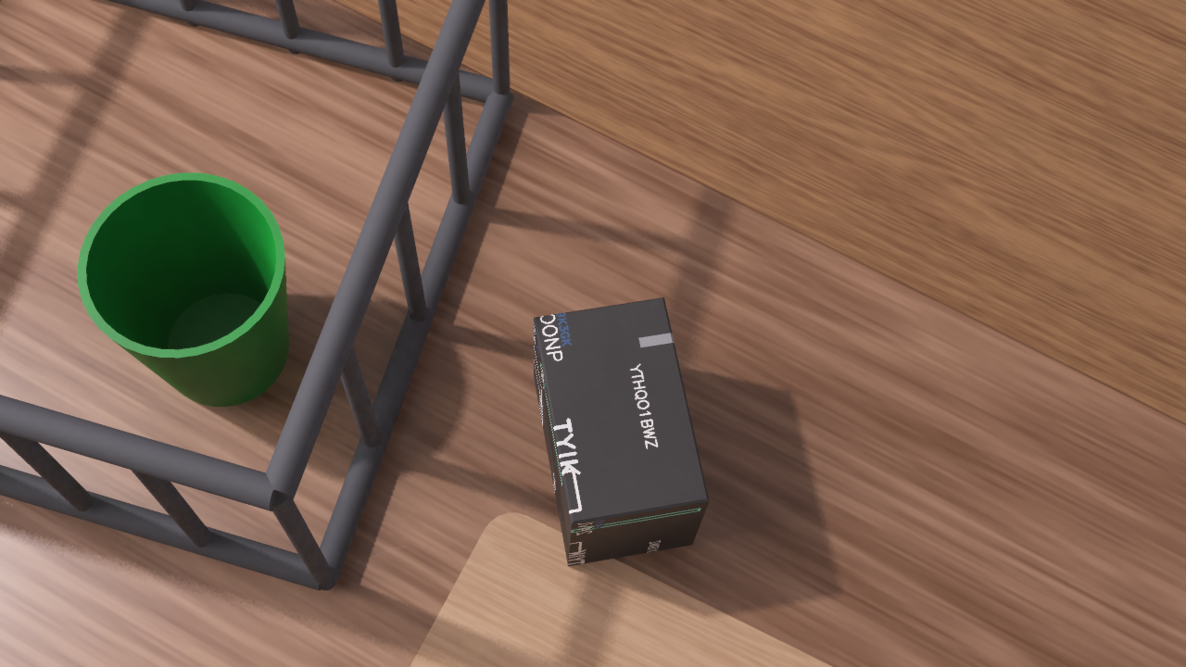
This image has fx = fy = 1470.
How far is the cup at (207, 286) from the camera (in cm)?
53.9
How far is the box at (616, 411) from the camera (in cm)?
54.7
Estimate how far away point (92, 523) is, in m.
0.548
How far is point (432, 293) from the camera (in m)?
0.576
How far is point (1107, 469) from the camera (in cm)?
57.0
